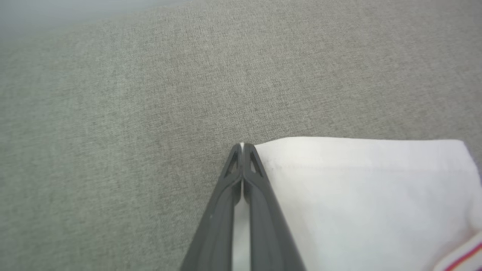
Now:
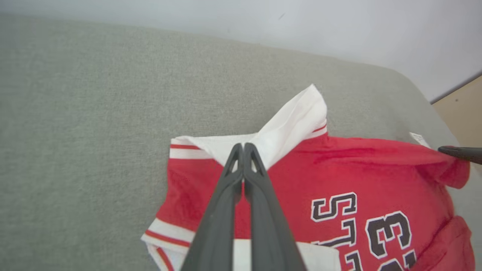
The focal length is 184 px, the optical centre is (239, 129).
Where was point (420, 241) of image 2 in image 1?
out of view
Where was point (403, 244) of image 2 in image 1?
out of view
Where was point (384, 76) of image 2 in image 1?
out of view
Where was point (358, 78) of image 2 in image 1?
out of view
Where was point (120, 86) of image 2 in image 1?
[106, 244]
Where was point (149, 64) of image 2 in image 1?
[153, 155]
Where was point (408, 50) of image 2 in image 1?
out of view
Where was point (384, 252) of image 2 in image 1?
out of view
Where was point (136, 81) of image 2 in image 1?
[134, 219]
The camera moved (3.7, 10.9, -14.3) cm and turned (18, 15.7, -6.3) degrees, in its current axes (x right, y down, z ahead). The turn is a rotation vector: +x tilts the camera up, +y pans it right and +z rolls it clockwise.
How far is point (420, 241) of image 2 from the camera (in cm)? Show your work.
Same point in image 1: out of view, so can't triangulate
Depth by eye ~ 21.1 cm
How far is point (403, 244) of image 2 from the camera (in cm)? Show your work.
Same point in image 1: out of view, so can't triangulate
Depth by eye ~ 20.2 cm
